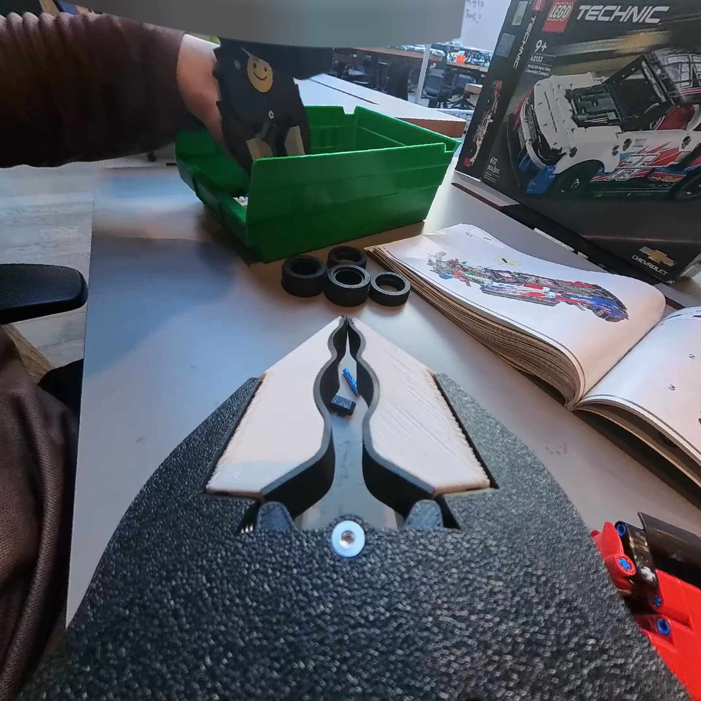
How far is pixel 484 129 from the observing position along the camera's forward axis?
570 mm

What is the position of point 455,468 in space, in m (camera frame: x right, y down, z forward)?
(0.024, 0.027, 0.068)

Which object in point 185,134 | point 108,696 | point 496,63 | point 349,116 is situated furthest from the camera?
point 496,63

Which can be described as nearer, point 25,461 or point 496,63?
point 25,461

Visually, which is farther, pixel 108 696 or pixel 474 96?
pixel 474 96

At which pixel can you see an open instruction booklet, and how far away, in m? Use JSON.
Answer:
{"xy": [531, 303], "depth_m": 0.270}

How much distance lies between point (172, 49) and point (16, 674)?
46.3 centimetres

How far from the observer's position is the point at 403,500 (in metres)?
0.069

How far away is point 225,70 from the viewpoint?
247 millimetres

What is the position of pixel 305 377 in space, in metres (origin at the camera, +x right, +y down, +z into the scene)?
(-0.015, 0.009, 0.096)

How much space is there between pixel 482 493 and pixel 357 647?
0.123 feet

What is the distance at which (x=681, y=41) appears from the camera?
336 mm

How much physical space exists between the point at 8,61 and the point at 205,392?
343 mm

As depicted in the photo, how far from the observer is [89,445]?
0.173 metres

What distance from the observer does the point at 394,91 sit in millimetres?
2917

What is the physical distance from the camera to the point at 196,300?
26.9 cm

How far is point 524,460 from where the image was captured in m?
0.070

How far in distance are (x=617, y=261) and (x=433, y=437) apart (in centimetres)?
52.7

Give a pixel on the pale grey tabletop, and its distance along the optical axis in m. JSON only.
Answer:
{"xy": [171, 341], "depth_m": 0.233}
